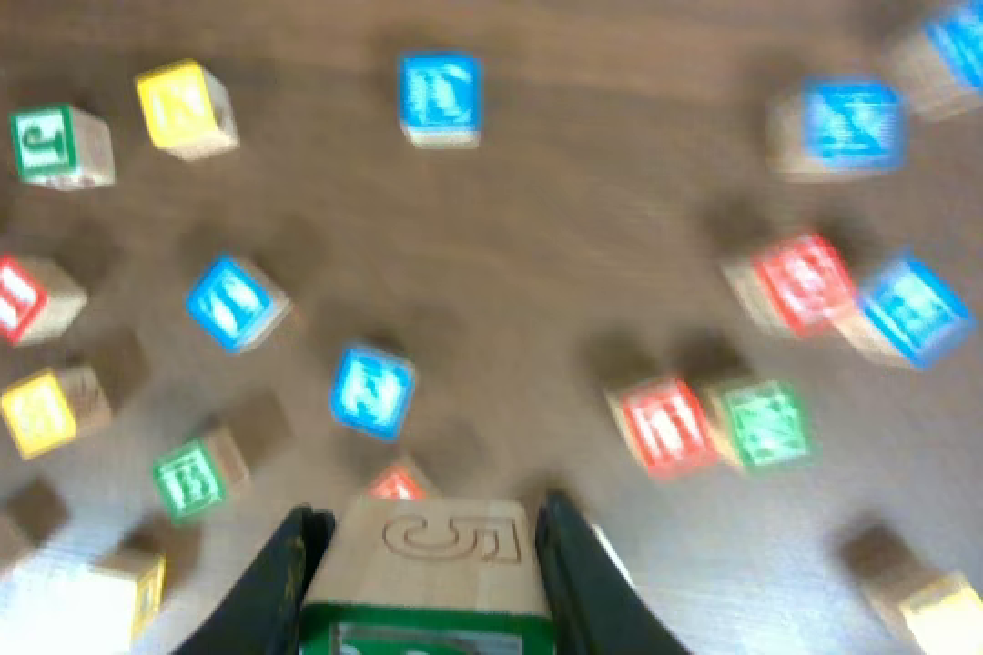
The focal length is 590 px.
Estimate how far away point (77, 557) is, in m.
0.313
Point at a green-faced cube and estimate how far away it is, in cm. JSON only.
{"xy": [60, 137], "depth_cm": 26.7}
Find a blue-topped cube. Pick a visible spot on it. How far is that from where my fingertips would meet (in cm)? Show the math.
Where the fingertips would meet: pixel (410, 537), depth ≈ 9.5 cm
Blue-topped cube: pixel (375, 375), depth ≈ 26.3 cm
Ahead = object depth − fingertip depth = 26.3 − 9.5 = 16.8 cm
Right of the fingertips ≈ -1.7 cm
Down from the fingertips ≈ -1.3 cm
Distance = √(ahead² + right² + down²) = √(16.8² + (-1.7)² + (-1.3)²) = 16.9 cm
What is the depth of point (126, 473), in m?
0.307
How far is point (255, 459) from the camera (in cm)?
30.1
